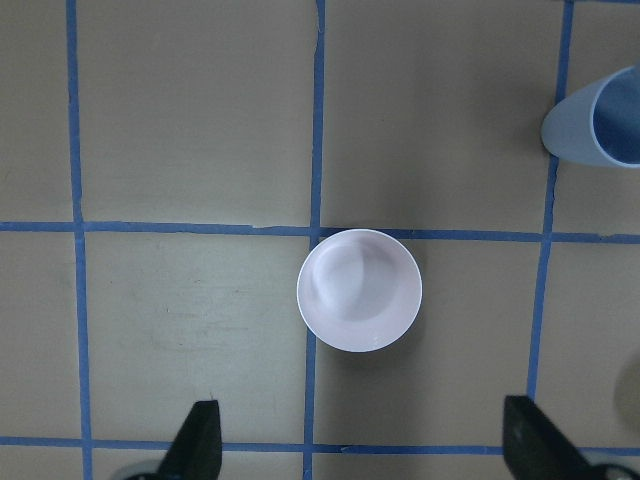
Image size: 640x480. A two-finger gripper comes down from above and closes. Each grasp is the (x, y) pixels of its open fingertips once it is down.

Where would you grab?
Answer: [[366, 353], [370, 309]]

